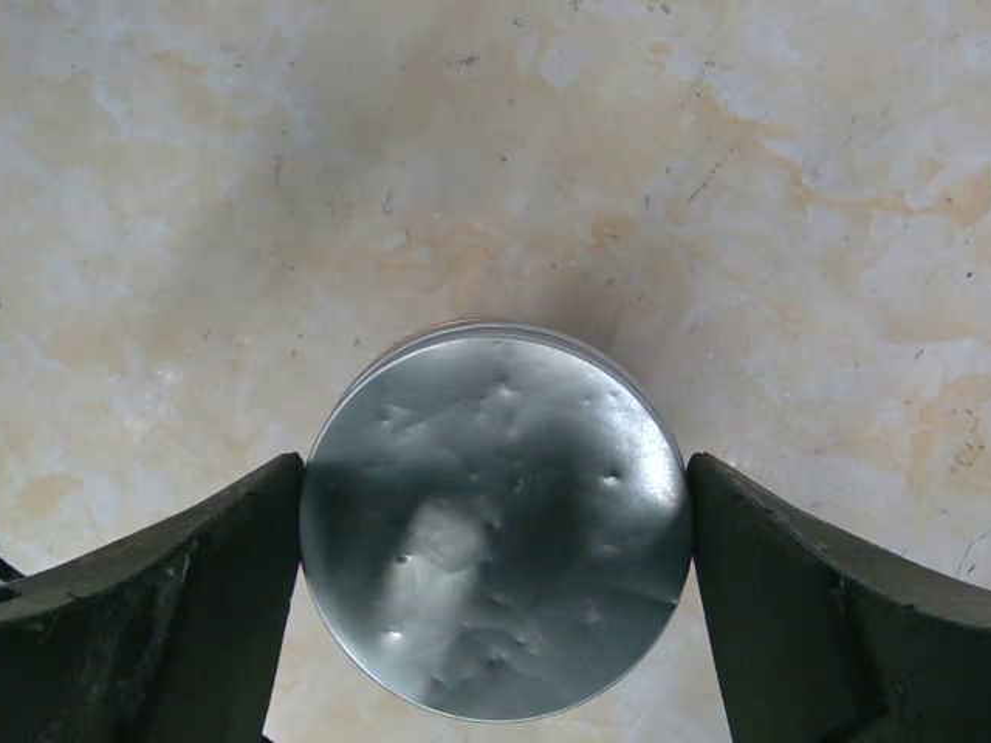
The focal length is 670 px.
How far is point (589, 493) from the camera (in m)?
0.135
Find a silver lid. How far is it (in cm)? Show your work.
Location: (496, 519)
Opposite edges: (301, 521), (691, 521)
Size in the image = 691 − 301 = 390 px
Physical size ≈ 7.9 cm
Distance = focal length × physical size / size in the image = 670 × 7.9 / 390 = 13.6 cm
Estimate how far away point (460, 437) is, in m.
0.134
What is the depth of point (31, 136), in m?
0.226
